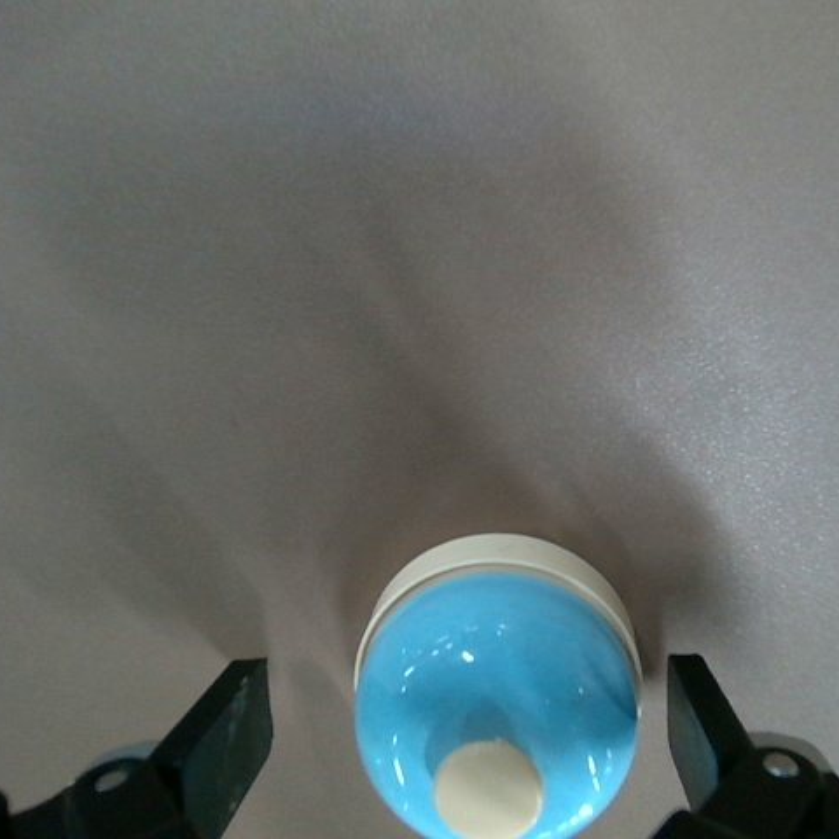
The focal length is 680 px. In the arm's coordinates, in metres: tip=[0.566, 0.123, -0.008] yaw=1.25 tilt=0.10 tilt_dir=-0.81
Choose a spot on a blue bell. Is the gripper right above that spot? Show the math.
Blue bell: at (500, 707)
Going straight down, the gripper lands at: (468, 668)
Offset right in the image: about 0.010 m
Offset up in the image: about 0.016 m (as if seen from straight overhead; perspective puts the point's pixel below the landing spot)
Image right, in the arm's axes = (cos(yaw), sin(yaw)) = (cos(1.25), sin(1.25)) = (0.315, 0.949)
Image up, in the arm's axes = (-sin(yaw), cos(yaw)) = (-0.949, 0.315)
Move = offset right * image right + offset up * image up = 0.010 * (0.315, 0.949) + 0.016 * (-0.949, 0.315) = (-0.012, 0.015) m
Goal = tip + move = (0.566, 0.123) + (-0.012, 0.015) = (0.554, 0.138) m
Distance to move = sqrt((-0.012)^2 + 0.015^2) = 0.019 m
Lined up (within 0.02 m)? 0.019 < 0.02, so yes
